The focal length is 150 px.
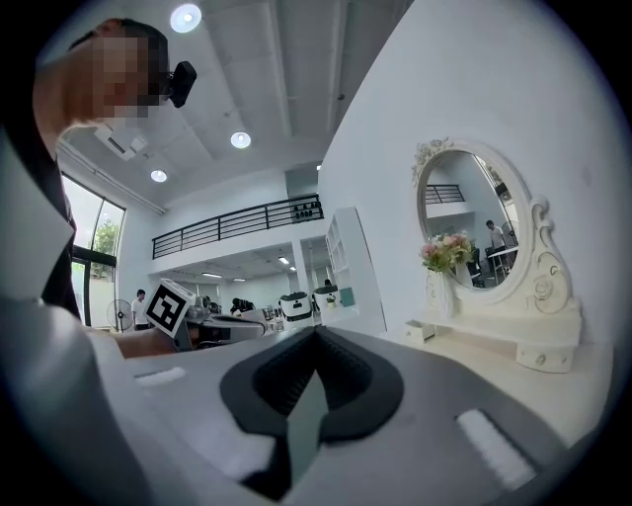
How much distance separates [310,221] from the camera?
387.2cm

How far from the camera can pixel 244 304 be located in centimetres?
369.8

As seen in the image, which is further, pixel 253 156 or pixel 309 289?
pixel 253 156

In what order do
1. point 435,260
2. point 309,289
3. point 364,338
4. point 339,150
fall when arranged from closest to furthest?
point 364,338, point 435,260, point 339,150, point 309,289

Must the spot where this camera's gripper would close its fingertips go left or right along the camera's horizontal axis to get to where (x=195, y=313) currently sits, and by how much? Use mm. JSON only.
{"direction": "left", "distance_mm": 181}

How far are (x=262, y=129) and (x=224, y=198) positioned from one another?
2527 millimetres

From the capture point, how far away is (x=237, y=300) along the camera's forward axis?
367.4cm

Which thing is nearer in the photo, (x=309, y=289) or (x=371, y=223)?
(x=371, y=223)

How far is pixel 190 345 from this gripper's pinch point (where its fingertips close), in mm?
206

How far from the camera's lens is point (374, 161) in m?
0.974

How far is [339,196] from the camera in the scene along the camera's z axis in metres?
2.179

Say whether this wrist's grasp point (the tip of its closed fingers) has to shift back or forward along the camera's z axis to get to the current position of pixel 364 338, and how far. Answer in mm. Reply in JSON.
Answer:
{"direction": "back", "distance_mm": 24}

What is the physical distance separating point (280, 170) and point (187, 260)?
4163 millimetres

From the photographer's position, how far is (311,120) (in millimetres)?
3861

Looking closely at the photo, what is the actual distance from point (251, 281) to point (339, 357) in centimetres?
623.3

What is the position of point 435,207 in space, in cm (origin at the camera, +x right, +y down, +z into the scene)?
(58.6, -22.3, 59.4)

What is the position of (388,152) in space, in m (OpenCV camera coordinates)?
(0.455, -0.627, 0.775)

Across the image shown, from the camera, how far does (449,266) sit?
1.567 feet

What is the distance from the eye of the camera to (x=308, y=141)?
4429 millimetres

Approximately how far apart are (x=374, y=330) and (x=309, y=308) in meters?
1.575

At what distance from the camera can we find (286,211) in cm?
410.1

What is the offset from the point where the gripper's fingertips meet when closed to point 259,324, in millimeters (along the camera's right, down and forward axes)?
(-94, 76, 137)

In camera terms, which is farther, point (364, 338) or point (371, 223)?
point (371, 223)

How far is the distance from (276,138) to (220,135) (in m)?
1.795

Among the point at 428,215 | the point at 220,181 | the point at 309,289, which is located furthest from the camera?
the point at 220,181

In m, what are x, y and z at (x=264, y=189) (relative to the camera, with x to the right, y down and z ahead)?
(-1.655, -2.043, 4.432)

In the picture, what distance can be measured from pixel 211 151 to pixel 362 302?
6.055 metres
